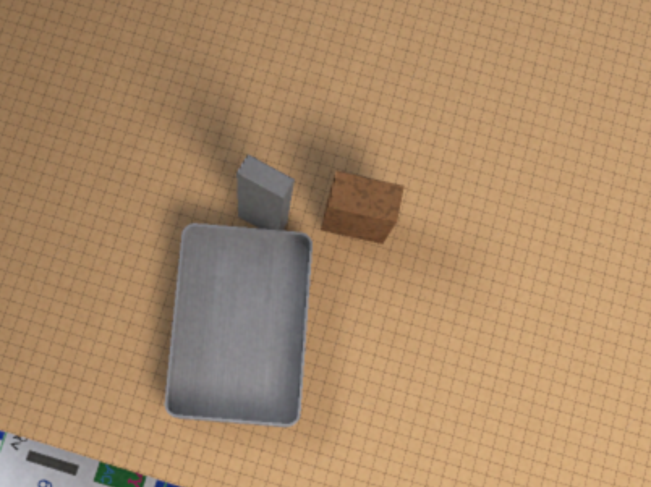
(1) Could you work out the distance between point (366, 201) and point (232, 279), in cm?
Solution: 11.0 centimetres
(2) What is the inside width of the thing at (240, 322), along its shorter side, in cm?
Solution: 8.3 centimetres
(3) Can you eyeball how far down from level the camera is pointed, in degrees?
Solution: 76°
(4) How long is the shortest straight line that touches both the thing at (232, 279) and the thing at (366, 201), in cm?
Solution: 1.4 centimetres
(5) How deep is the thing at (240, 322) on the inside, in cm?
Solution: 2.3 centimetres
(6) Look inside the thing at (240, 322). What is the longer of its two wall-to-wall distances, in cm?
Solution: 12.4 centimetres
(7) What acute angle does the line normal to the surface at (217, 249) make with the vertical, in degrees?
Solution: 0°
